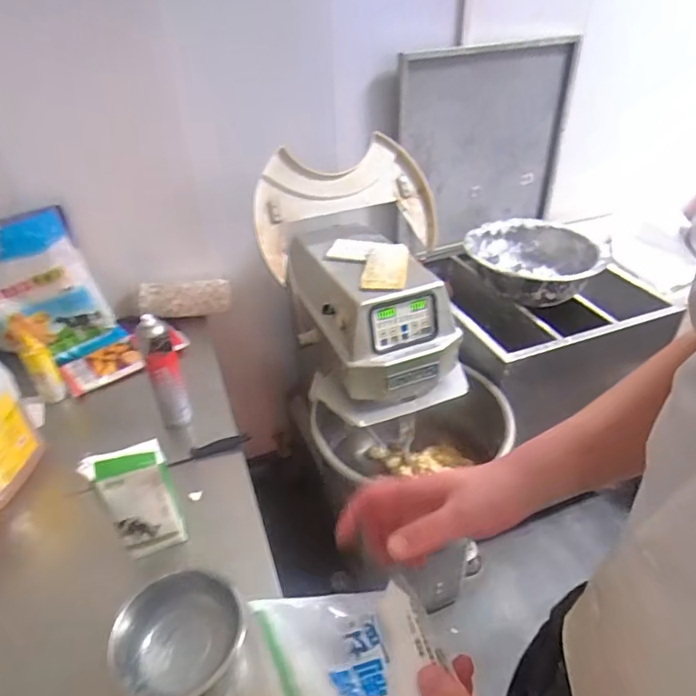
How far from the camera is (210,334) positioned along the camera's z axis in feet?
5.19

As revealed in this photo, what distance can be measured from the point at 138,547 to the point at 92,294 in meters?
0.68

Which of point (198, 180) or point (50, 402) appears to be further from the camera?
point (198, 180)

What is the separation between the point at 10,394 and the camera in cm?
95.5

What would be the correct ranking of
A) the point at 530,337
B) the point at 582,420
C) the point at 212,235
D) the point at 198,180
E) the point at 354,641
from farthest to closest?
the point at 212,235
the point at 530,337
the point at 198,180
the point at 582,420
the point at 354,641

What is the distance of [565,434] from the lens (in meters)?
0.46

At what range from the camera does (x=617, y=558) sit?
34.3 centimetres

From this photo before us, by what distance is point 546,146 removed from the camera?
1857 millimetres

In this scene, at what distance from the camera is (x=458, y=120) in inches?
62.48

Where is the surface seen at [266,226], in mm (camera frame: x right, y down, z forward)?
(-200, -299, 1279)

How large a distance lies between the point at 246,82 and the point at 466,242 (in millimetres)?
930

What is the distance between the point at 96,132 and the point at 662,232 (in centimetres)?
201.5

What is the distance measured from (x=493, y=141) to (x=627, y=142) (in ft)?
1.92

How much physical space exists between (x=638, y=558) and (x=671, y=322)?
134.6 cm

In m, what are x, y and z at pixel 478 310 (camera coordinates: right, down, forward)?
(0.387, -0.112, 1.535)

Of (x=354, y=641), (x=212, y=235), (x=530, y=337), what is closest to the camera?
(x=354, y=641)

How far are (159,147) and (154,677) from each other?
1.03m

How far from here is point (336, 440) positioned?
1.57 meters

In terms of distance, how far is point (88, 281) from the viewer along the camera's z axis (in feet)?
4.10

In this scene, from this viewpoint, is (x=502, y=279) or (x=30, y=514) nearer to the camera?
(x=30, y=514)

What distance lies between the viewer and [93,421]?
4.017ft

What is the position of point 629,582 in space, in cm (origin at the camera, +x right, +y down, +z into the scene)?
(17.6, 14.7, 32.5)

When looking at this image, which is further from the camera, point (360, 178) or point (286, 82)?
point (360, 178)
